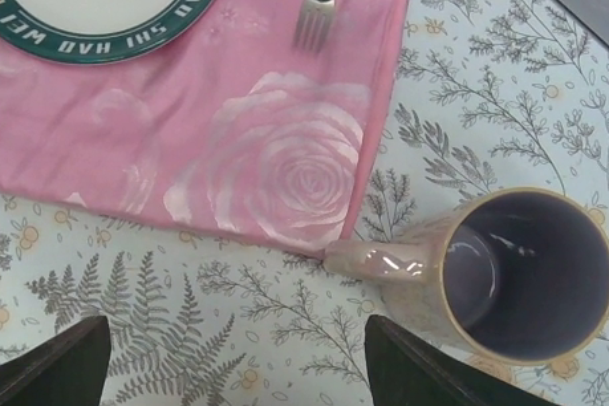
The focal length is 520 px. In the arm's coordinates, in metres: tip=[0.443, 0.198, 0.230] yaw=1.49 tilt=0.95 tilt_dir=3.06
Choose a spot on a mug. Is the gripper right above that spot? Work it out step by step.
Mug: at (507, 277)
Going straight down, the gripper lands at: (238, 313)
Gap right in the picture ≈ 0.174 m
Gap up in the picture ≈ 0.023 m
Picture right, in the arm's axes = (cos(yaw), sin(yaw)) = (cos(1.49), sin(1.49)) = (0.081, 0.997)
Picture up, in the arm's axes = (-sin(yaw), cos(yaw)) = (-0.997, 0.081)
Move = gap right × picture right + gap up × picture up = 0.174 × (0.081, 0.997) + 0.023 × (-0.997, 0.081) = (-0.009, 0.175) m
New position = tip + move = (0.443, 0.198) + (-0.009, 0.175) = (0.434, 0.373) m
Length of the move = √((-0.009)² + 0.175²) = 0.175 m
Lined up (within 0.02 m)? 0.175 ≥ 0.02, so no
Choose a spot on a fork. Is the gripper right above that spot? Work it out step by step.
Fork: at (315, 21)
Going straight down, the gripper lands at: (238, 313)
Gap right in the picture ≈ 0.053 m
Gap up in the picture ≈ 0.202 m
Picture right, in the arm's axes = (cos(yaw), sin(yaw)) = (cos(1.49), sin(1.49)) = (0.081, 0.997)
Picture up, in the arm's axes = (-sin(yaw), cos(yaw)) = (-0.997, 0.081)
Move = gap right × picture right + gap up × picture up = 0.053 × (0.081, 0.997) + 0.202 × (-0.997, 0.081) = (-0.197, 0.069) m
New position = tip + move = (0.443, 0.198) + (-0.197, 0.069) = (0.246, 0.267) m
Length of the move = √((-0.197)² + 0.069²) = 0.209 m
Lined up (within 0.02 m)? 0.209 ≥ 0.02, so no
